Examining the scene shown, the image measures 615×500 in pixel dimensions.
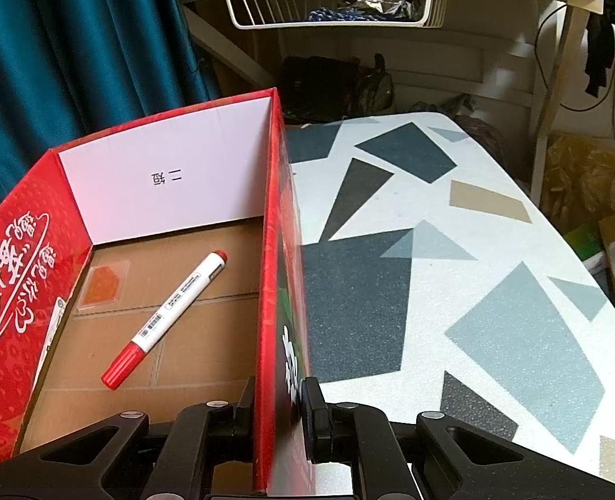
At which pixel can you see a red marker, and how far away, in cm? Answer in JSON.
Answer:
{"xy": [168, 317], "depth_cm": 27.8}

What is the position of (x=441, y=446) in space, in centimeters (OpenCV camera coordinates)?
(2.8, 3.9, 6.9)

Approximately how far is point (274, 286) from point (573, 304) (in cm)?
26.1

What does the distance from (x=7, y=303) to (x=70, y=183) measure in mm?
143

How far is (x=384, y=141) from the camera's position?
1.601 feet

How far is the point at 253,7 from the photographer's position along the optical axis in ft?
1.973

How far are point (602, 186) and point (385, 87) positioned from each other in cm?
62.2

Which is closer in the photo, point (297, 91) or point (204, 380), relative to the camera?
point (204, 380)

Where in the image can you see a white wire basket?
(331, 5)

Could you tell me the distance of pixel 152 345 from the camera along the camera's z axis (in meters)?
0.267

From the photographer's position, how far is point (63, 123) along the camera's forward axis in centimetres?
50.0

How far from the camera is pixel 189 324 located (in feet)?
0.939

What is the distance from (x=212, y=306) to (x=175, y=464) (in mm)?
241

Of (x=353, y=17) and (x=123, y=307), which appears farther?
(x=353, y=17)

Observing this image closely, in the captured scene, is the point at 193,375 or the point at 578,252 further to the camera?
the point at 578,252

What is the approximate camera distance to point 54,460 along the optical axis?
58 mm

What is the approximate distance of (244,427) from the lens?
8.9cm

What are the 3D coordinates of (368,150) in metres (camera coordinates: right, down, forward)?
(0.075, -0.123, 0.473)

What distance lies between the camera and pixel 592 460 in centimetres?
16.8
